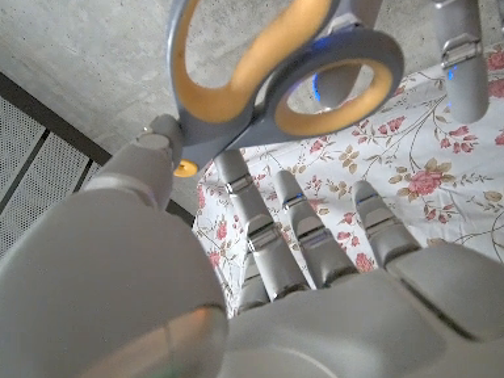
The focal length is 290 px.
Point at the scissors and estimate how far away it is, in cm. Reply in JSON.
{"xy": [226, 124], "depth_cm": 12.0}
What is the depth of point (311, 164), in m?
0.774
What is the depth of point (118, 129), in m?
1.262
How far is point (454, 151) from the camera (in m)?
0.568
